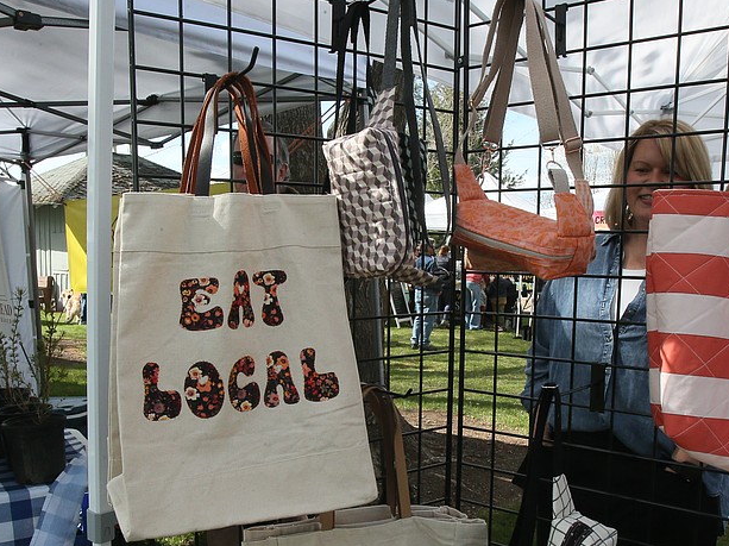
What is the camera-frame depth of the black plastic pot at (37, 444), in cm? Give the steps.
Opposite edges: (34, 414), (34, 486)
True size across the line of sight ≈ 22.3 cm
Size in pixels = 486 − 414 = 72 px
Focal length ≈ 710 px
Depth = focal length × true size ÷ size in pixels = 710 × 22.3 ÷ 72 = 219.9 cm
